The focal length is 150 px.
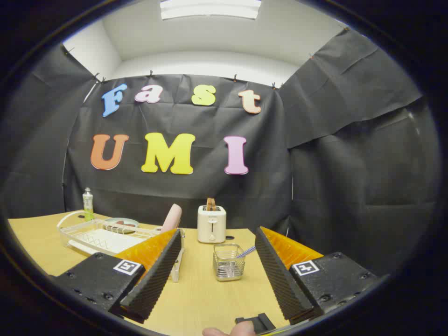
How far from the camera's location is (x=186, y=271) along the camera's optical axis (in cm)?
31.1

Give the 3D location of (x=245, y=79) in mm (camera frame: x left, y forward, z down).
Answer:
(-198, 1140, -925)

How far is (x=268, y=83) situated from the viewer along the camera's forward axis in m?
1.186

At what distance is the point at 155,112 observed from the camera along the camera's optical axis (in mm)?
920

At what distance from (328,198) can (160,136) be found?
111.5 centimetres

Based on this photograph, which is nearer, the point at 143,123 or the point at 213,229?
the point at 213,229

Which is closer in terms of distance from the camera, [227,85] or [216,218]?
[216,218]

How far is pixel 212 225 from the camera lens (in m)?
0.567

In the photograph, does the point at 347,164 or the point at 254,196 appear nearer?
the point at 347,164

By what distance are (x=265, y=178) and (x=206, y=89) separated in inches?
35.57

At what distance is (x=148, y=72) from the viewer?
3.142 ft

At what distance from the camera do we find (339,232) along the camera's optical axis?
0.534 m

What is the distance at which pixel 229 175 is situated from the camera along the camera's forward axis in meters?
0.974

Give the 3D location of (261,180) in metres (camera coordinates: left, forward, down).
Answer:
(-0.257, 1.017, 0.097)

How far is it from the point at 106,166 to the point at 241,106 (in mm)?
1114

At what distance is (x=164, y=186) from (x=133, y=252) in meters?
0.847

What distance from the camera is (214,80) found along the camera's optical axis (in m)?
1.080

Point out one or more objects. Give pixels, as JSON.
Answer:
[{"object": "wooden table", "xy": [198, 299]}]
